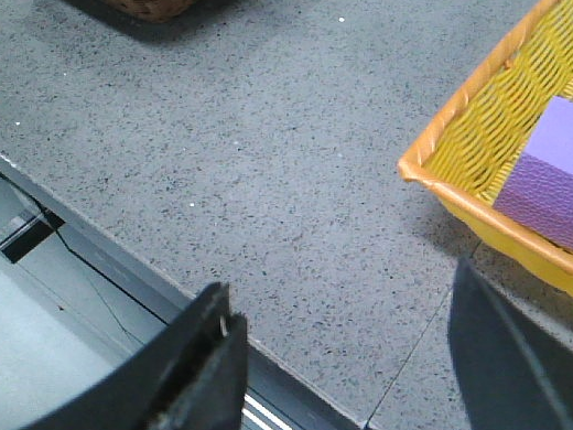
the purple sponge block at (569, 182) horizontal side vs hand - right
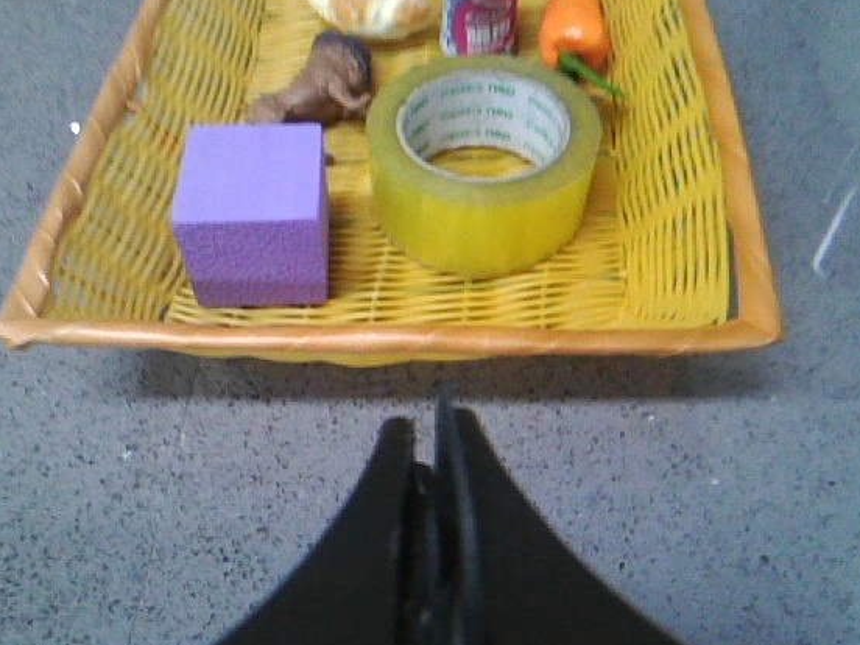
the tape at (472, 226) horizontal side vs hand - right
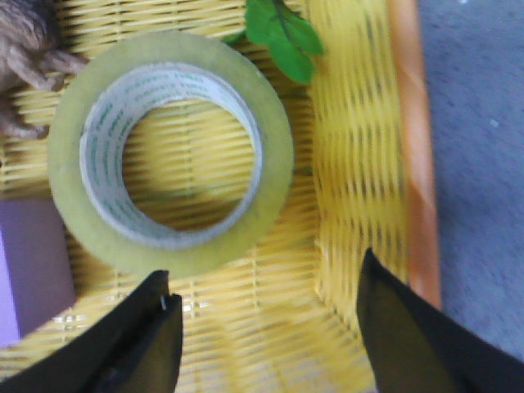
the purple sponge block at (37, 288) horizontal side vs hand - left
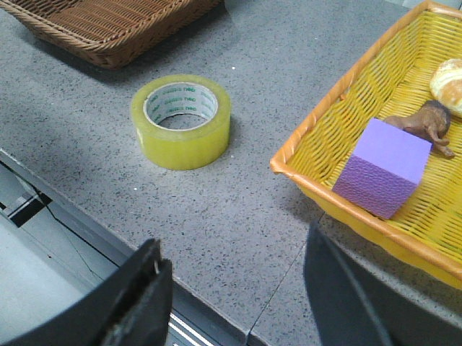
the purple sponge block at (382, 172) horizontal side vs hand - right
